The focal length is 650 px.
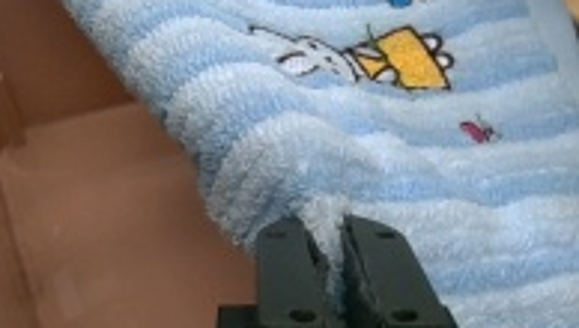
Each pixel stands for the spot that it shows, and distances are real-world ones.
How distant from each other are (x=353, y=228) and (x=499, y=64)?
9.9 cm

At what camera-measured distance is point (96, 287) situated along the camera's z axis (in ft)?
0.740

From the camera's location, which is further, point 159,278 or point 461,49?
point 159,278

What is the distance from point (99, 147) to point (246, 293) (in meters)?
0.097

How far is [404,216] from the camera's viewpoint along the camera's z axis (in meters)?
0.136

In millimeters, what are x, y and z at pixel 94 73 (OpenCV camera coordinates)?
(-85, -39, 282)

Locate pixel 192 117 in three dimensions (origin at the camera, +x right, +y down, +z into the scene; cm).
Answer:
(-1.9, -0.9, 12.8)

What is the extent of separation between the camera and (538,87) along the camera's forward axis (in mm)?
181

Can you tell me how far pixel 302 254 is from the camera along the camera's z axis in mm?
96

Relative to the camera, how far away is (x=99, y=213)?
25.1cm

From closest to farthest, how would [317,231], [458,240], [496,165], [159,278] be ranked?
1. [317,231]
2. [458,240]
3. [496,165]
4. [159,278]

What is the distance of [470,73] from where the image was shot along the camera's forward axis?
184 millimetres

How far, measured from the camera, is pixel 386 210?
0.442 feet

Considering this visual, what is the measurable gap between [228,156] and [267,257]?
0.033 metres

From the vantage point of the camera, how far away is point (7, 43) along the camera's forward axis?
25.5cm

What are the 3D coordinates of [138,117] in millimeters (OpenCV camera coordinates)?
(-68, -20, 294)

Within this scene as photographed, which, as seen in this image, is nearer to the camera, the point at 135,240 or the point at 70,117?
the point at 135,240

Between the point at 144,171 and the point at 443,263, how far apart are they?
16.4cm

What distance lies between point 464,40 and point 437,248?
76mm

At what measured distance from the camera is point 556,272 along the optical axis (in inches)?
5.81

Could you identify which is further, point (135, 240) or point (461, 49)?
point (135, 240)

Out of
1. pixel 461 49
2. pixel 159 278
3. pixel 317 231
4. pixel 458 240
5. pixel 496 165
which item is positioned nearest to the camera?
pixel 317 231
